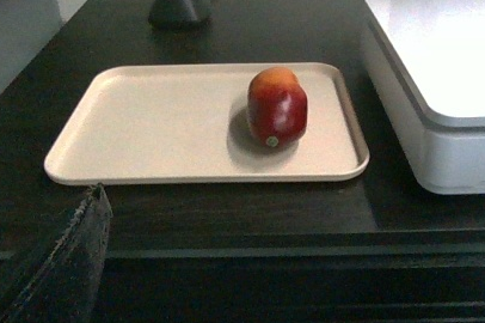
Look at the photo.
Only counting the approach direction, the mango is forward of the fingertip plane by 12 inches.
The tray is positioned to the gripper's left.
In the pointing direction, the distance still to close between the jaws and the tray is 13 inches.
